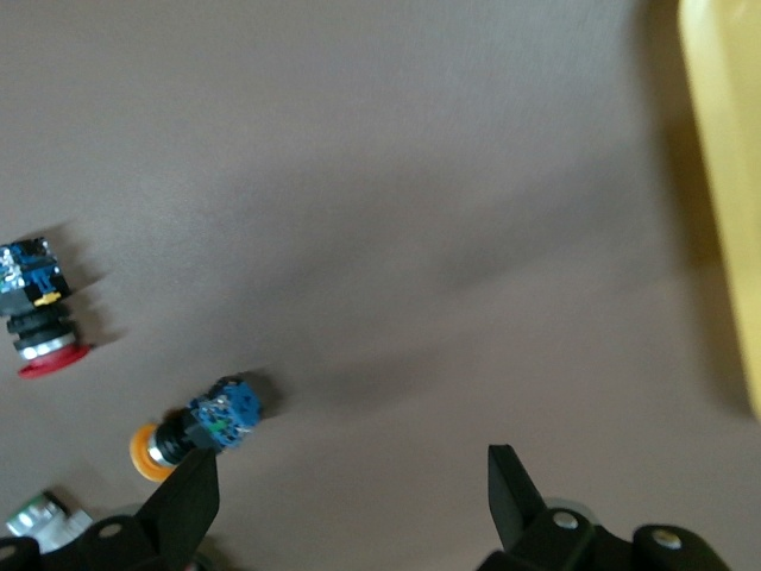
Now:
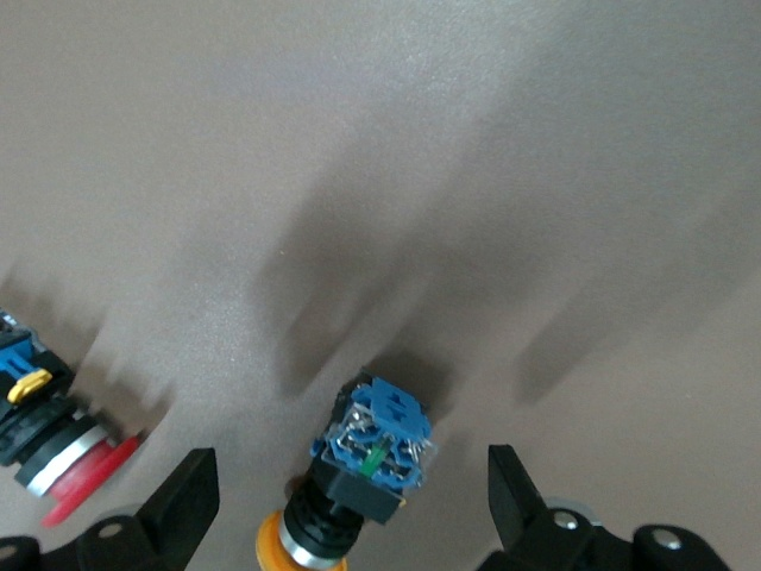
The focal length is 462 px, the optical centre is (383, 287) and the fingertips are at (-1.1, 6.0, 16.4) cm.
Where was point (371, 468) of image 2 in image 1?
[215, 429]
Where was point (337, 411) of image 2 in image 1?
[212, 391]
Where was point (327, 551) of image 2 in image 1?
[171, 458]
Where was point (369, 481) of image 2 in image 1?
[210, 434]
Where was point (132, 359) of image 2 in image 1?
[110, 304]
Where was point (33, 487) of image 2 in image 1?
[23, 353]
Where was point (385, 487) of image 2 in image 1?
[217, 441]
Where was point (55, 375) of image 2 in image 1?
[61, 295]
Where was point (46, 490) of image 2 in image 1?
[29, 359]
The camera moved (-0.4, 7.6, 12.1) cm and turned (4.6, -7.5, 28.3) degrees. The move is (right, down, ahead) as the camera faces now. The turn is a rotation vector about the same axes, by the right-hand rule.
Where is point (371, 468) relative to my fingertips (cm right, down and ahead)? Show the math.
Same point in image 1: (215, 429)
Lens distortion: small
Corrected for the turn = (215, 429) rotated by (-4.6, 7.5, -28.3) degrees = (369, 514)
Disparity in y = 514 - 468 = 46 px
Pixels from centre = 514 - 287 = 227 px
Depth = (focal length × move down - pixels from centre × move ahead) / disparity = (462 × 7.6 - 227 × 12.1) / 46 = (3511.2 - 2746.7) / 46 = 764.5 / 46 = 16.6 cm
Right of the camera = (x - centre x) × depth / focal length = (371 - 383) × 16.6 / 462 = -0.4 cm
Down from the camera = (y - centre y) × depth / focal length = (468 - 287) × 16.6 / 462 = 6.5 cm
From the fingertips = (right, down, depth) - fingertips = (-0.4, 6.5, 16.6) - (-1.1, 6.0, 16.4) = (0.7, 0.5, 0.2) cm
Would closing now pinch that exact spot? yes
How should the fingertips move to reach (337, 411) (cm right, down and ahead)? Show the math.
Same point in image 1: (212, 391)
Lens distortion: small
Corrected for the turn = (212, 391) rotated by (-4.6, 7.5, -28.3) degrees = (349, 480)
Disparity in y = 480 - 411 = 69 px
Pixels from centre = 480 - 287 = 193 px
Depth = (focal length × move down - pixels from centre × move ahead) / disparity = (462 × 7.6 - 193 × 12.1) / 69 = (3511.2 - 2335.3) / 69 = 1175.9 / 69 = 17.0 cm
Right of the camera = (x - centre x) × depth / focal length = (337 - 383) × 17.0 / 462 = -1.7 cm
Down from the camera = (y - centre y) × depth / focal length = (411 - 287) × 17.0 / 462 = 4.6 cm
From the fingertips = (right, down, depth) - fingertips = (-1.7, 4.6, 17.0) - (-1.1, 6.0, 16.4) = (-0.6, -1.4, 0.6) cm
Would closing now pinch that exact spot? maybe
